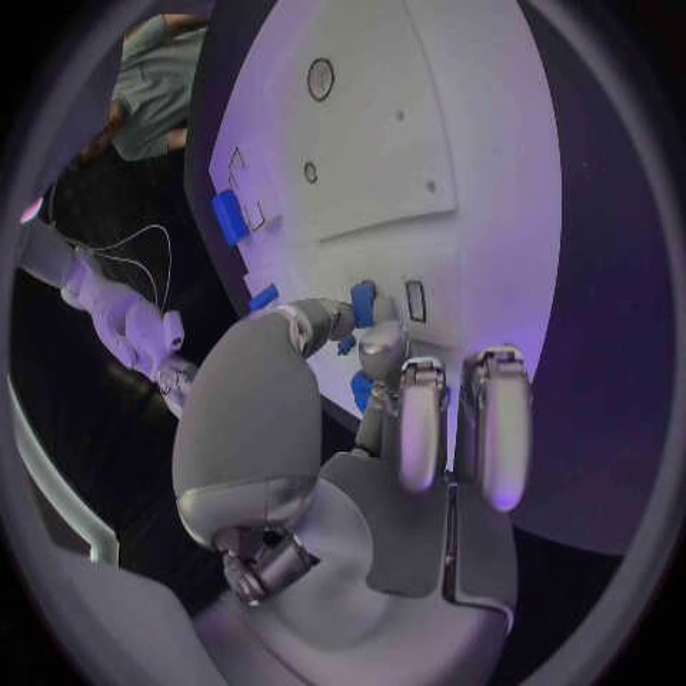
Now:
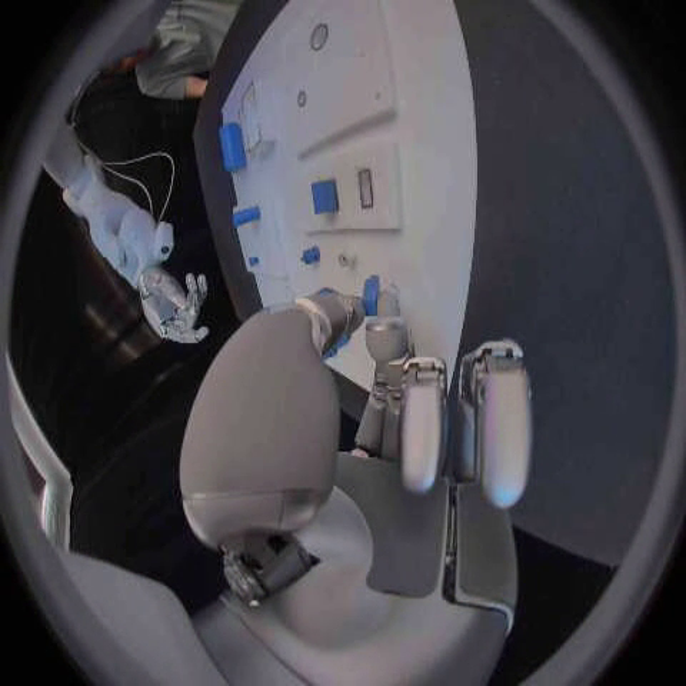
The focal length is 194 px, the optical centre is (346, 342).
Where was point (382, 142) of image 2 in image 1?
[436, 246]
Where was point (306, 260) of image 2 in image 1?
[343, 353]
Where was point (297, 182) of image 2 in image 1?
[319, 270]
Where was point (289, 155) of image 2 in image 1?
[303, 235]
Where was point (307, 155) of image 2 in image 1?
[329, 241]
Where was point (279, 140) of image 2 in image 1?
[286, 216]
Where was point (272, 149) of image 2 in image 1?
[278, 224]
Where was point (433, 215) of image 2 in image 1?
[498, 337]
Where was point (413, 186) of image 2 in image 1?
[476, 305]
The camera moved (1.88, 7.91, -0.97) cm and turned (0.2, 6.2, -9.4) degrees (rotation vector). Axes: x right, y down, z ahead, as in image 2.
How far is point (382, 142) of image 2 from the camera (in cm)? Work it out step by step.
In image 1: (436, 246)
Lens distortion: too large to triangulate
Depth ≈ 10.7 cm
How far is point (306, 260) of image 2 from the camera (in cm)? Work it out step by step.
In image 1: (343, 353)
Lens distortion: too large to triangulate
Depth ≈ 20.2 cm
